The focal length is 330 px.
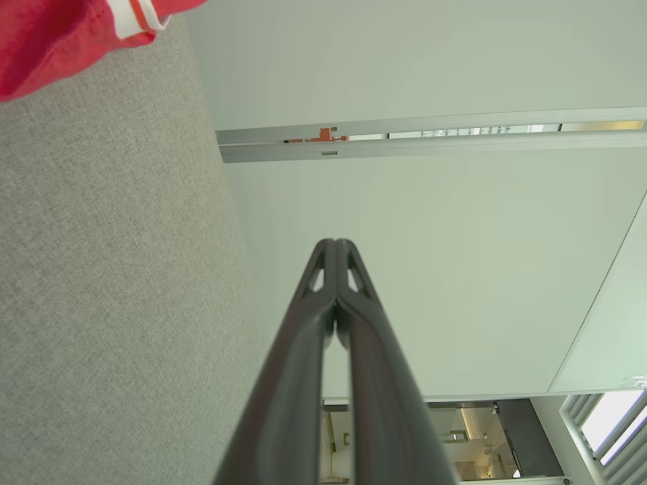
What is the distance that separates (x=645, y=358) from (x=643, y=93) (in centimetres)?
87.1

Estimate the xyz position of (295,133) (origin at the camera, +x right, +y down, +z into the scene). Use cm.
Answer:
(-6.1, -23.8, 70.7)

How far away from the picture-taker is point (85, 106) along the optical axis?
18.9 centimetres

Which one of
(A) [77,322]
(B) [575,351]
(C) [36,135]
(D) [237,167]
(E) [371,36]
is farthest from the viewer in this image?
(B) [575,351]

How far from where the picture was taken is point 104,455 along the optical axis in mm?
202

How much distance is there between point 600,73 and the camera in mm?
599

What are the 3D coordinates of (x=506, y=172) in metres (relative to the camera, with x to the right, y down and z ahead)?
(0.409, -0.156, 0.724)

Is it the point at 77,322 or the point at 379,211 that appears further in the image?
the point at 379,211

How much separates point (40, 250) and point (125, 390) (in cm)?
11.2

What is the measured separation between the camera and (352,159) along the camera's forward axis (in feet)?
2.399

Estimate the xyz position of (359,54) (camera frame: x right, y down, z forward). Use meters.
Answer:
(0.069, -0.362, 0.616)

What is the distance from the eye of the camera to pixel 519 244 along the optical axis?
825 millimetres

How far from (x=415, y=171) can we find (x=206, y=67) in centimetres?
48.8

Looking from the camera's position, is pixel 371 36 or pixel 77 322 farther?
pixel 371 36

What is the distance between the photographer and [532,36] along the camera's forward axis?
578 millimetres

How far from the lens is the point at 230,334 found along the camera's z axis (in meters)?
0.400

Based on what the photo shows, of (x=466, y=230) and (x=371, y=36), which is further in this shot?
(x=466, y=230)

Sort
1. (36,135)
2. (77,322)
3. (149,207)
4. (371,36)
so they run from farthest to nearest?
1. (371,36)
2. (149,207)
3. (77,322)
4. (36,135)

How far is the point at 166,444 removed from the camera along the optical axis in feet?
0.868

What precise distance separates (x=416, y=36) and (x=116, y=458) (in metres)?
0.718

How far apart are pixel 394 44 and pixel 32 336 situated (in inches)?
26.46

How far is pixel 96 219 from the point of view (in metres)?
0.197

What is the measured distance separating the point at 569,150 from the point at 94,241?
2.786ft
